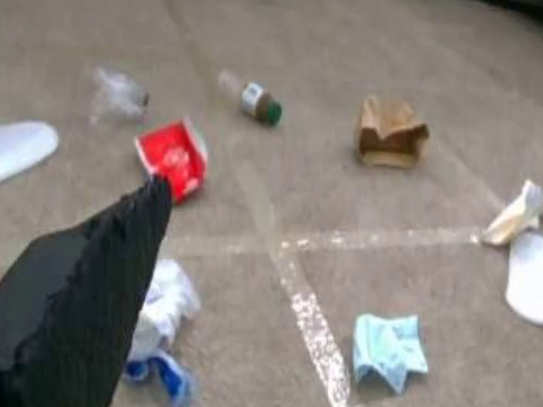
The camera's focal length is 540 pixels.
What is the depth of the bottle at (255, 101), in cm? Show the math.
Physical size: about 17.9 cm
Edge pixels: (222, 73), (278, 121)
Size in pixels = sqrt((278 - 222)^2 + (121 - 73)^2) = 74 px
Distance = focal length * physical size / size in pixels = 540 * 17.9 / 74 = 130.6 cm
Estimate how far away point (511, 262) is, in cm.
100.4
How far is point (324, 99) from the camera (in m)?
1.421
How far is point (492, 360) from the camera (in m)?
0.791
